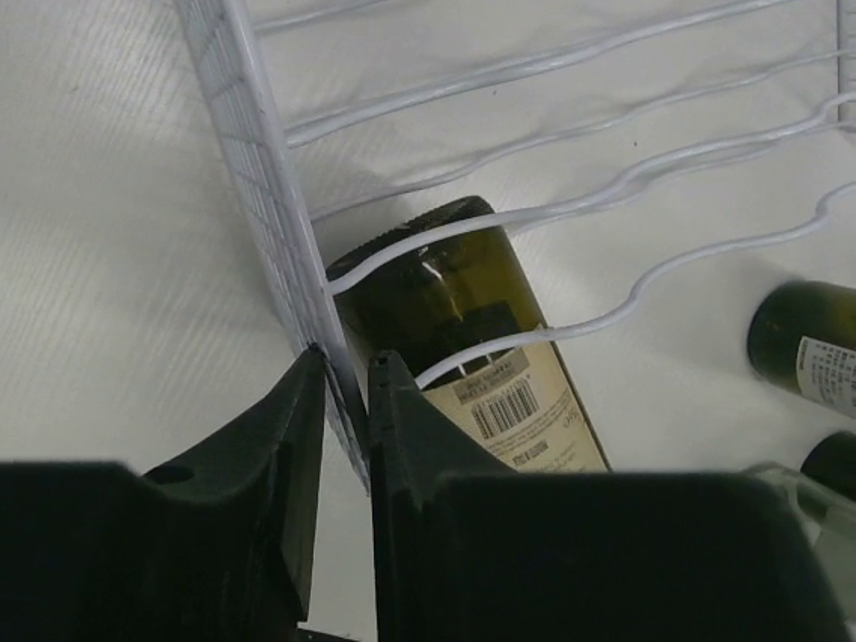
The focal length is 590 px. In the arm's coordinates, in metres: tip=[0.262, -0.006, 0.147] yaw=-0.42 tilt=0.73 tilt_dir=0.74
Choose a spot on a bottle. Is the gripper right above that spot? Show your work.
Bottle: at (472, 327)
Where the gripper would land: (268, 271)
Gap right in the image ≈ 0.059 m
Gap up in the image ≈ -0.009 m
Image right, in the arm's axes = (cos(yaw), sin(yaw)) = (cos(-0.42), sin(-0.42)) = (0.913, -0.408)
Image up, in the arm's axes = (-sin(yaw), cos(yaw)) = (0.408, 0.913)
Move = gap right × image right + gap up × image up = 0.059 × (0.913, -0.408) + (-0.009) × (0.408, 0.913) = (0.050, -0.032) m
New position = tip + move = (0.262, -0.006) + (0.050, -0.032) = (0.312, -0.038) m
Distance to move = √(0.050² + (-0.032)²) = 0.059 m
Lined up (within 0.02 m)? 0.059 ≥ 0.02, so no
